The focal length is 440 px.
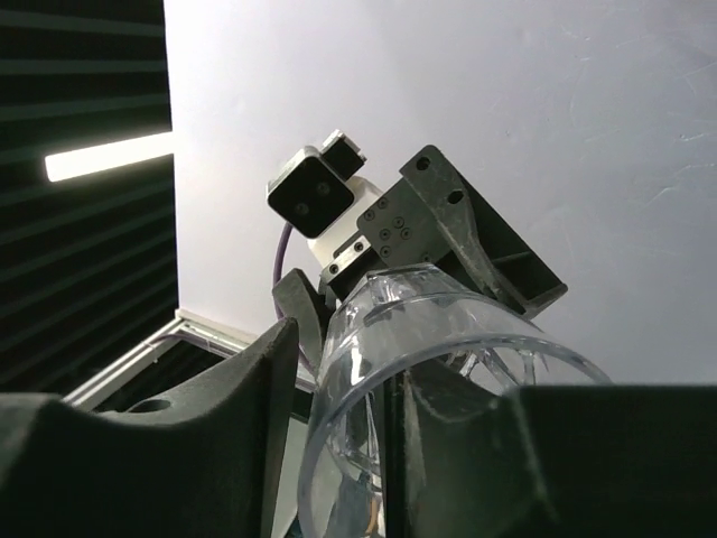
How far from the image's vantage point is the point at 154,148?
2.175 meters

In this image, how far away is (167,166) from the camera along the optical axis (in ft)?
7.727

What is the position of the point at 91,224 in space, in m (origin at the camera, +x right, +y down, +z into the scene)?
(-1.247, -0.225, 2.033)

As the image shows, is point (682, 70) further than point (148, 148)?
No

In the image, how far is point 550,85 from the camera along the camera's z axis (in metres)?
0.511

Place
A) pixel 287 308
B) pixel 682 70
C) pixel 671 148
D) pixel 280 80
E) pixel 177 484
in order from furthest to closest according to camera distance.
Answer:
1. pixel 280 80
2. pixel 671 148
3. pixel 682 70
4. pixel 287 308
5. pixel 177 484

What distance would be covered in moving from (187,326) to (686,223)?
84.7cm

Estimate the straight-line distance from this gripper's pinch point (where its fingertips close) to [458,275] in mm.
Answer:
97

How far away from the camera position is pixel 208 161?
2.422 ft

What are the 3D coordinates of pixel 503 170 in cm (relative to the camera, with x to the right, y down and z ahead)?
(18.7, -13.3, 57.0)

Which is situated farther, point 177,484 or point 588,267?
point 588,267

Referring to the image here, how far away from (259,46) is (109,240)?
6.194 ft

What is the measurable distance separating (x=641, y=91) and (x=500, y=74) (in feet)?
0.504

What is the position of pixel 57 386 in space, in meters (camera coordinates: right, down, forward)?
(-1.479, 0.554, 2.137)

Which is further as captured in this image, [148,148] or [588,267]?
[148,148]

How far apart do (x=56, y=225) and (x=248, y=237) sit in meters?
1.556

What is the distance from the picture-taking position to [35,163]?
5.677 ft

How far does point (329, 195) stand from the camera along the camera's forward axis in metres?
0.268

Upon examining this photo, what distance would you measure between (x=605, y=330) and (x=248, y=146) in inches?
23.50

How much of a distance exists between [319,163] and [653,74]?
430 mm

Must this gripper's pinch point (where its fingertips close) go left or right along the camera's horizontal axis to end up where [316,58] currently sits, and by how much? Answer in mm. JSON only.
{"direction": "left", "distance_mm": 50}

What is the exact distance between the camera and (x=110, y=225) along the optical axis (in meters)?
2.133

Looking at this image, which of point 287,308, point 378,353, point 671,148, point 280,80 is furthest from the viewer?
point 280,80

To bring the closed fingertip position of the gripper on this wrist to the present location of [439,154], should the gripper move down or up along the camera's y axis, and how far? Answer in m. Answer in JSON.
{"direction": "up", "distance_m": 0.077}

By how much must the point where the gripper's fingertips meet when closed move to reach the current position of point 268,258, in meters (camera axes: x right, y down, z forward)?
(-0.152, -0.043, 0.629)

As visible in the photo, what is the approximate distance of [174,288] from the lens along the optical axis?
8.921ft

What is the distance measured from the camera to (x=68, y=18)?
1.637m
